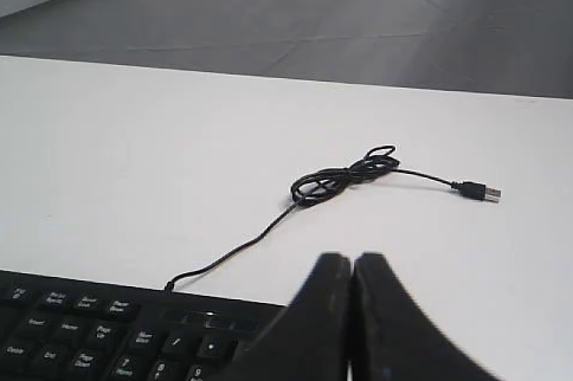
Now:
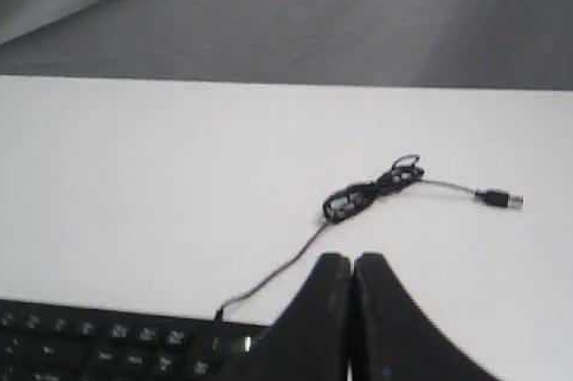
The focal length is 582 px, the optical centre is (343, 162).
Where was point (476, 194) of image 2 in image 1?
[452, 186]
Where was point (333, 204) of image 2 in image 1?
[302, 188]
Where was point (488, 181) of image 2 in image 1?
[464, 174]
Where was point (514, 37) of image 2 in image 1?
[493, 54]
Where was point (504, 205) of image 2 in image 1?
[481, 198]
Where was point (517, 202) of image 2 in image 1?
[495, 196]
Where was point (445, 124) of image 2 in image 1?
[423, 120]
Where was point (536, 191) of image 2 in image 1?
[514, 186]
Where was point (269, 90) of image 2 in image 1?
[242, 79]
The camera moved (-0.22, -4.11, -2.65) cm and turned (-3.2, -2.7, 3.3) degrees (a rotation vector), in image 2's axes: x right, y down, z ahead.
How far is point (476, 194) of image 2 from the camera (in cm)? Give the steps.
In image 1: (452, 186)
Lens distortion: small
Without the rotation = (452, 186) rotated by (3.2, 2.7, -3.3) degrees = (481, 146)
Shift in y = 146 − 194 = -48 px
Pixels from centre = 146 − 162 = -16 px
Depth = (focal length × move down − pixels from centre × move ahead) ÷ shift = (582 × (-4.11) − (-16) × (-2.65)) ÷ (-48) = (-2392.02 − 42.4) ÷ (-48) = -2434.42 ÷ (-48) = 50.7 cm
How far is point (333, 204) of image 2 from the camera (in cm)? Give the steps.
In image 1: (302, 188)
Lens distortion: small
Without the rotation = (302, 188) rotated by (3.2, 2.7, -3.3) degrees = (330, 157)
Shift in y = 157 − 204 = -47 px
Pixels from centre = 157 − 162 = -5 px
Depth = (focal length × move down − pixels from centre × move ahead) ÷ shift = (582 × (-4.11) − (-5) × (-2.65)) ÷ (-47) = (-2392.02 − 13.25) ÷ (-47) = -2405.27 ÷ (-47) = 51.2 cm
